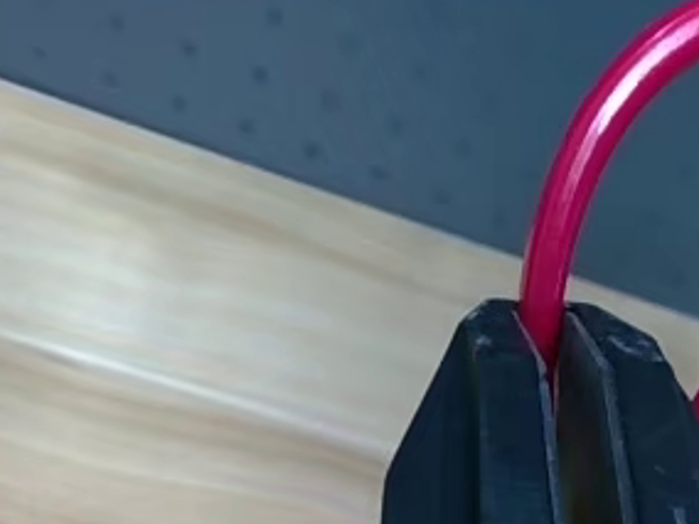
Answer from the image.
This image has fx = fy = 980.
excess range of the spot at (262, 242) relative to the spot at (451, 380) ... 0.235 metres.
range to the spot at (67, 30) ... 0.318 metres.
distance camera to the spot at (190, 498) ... 0.270 metres.
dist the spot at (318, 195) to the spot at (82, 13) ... 0.098 metres.
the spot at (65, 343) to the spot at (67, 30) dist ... 0.099 metres.
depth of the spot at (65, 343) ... 0.296 metres.
